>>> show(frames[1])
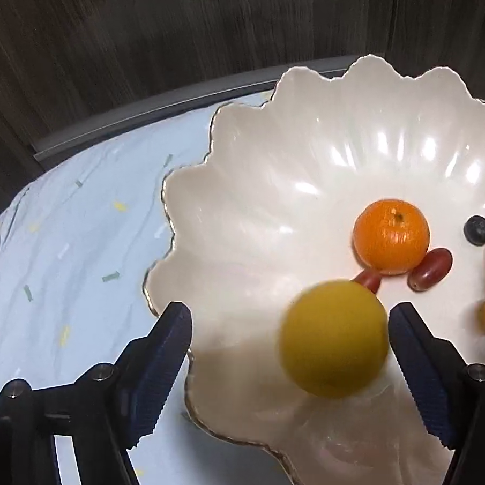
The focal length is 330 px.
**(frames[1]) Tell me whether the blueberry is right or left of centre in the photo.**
right

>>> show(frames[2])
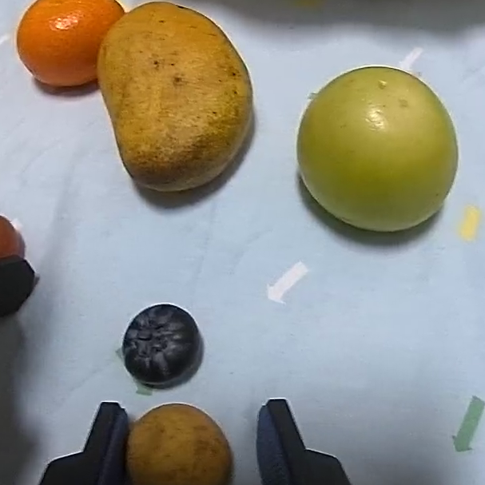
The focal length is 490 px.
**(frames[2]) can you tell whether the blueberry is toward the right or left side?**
left

